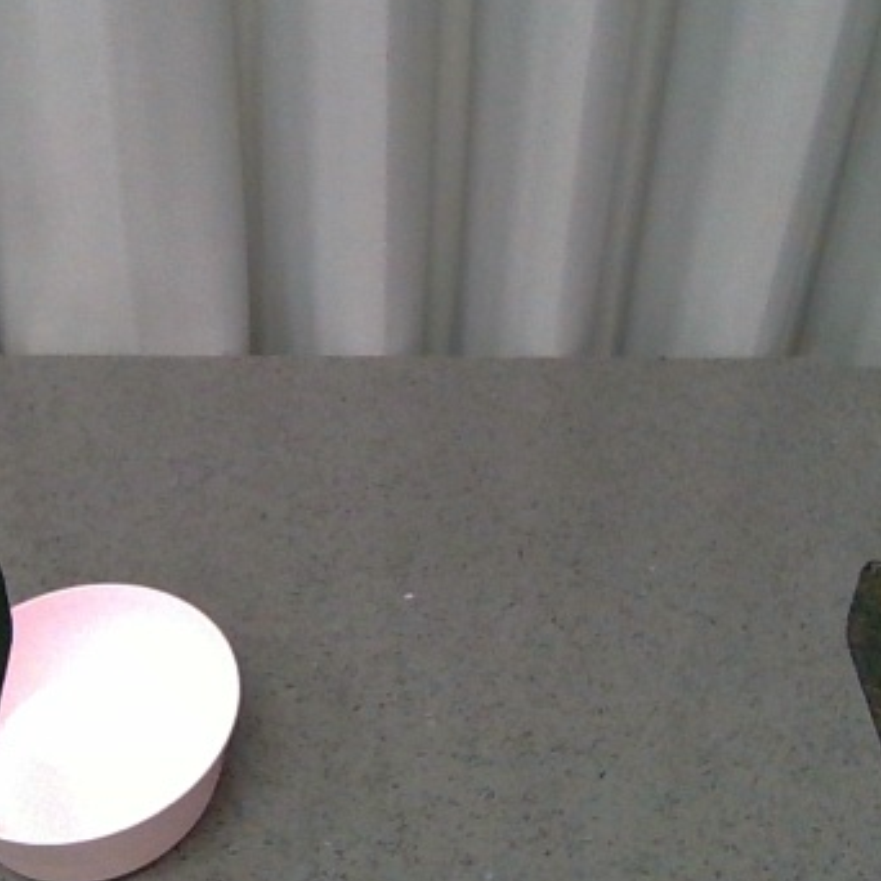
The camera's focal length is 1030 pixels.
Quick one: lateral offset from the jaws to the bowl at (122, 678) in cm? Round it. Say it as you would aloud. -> ten centimetres to the left
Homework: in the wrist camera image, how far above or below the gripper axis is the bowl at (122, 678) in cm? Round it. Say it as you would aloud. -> twenty-seven centimetres down
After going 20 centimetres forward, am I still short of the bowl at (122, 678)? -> yes
